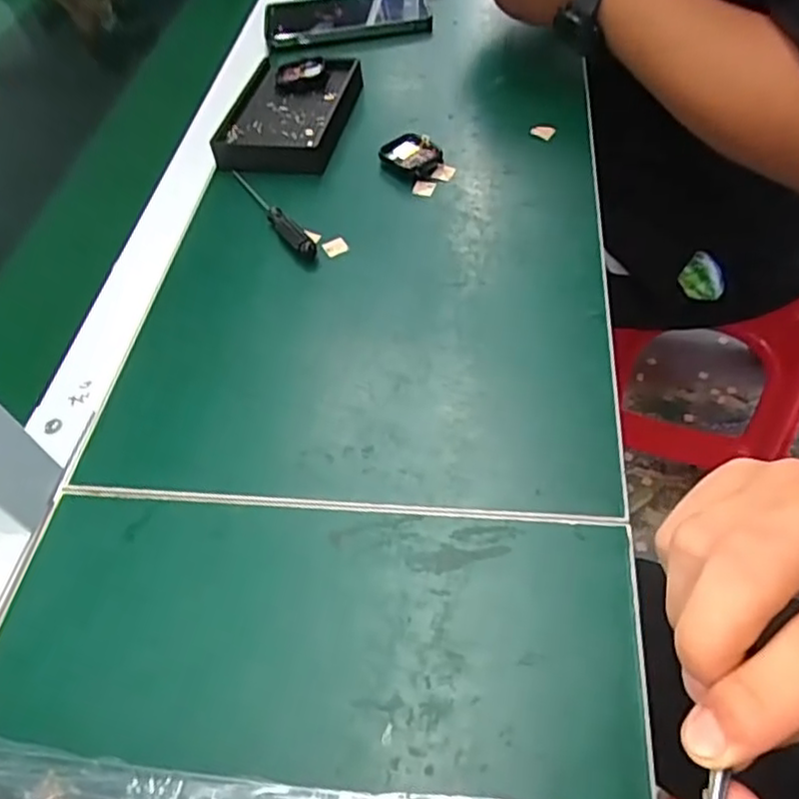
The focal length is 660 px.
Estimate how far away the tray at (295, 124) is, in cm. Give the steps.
Edge pixels: (218, 166), (360, 63)
True size ≈ 14.5 cm
Size in pixels = √((360 - 218)² + (166 - 63)²) = 175 px
Distance = focal length × true size / size in pixels = 660 × 14.5 / 175 = 54.7 cm
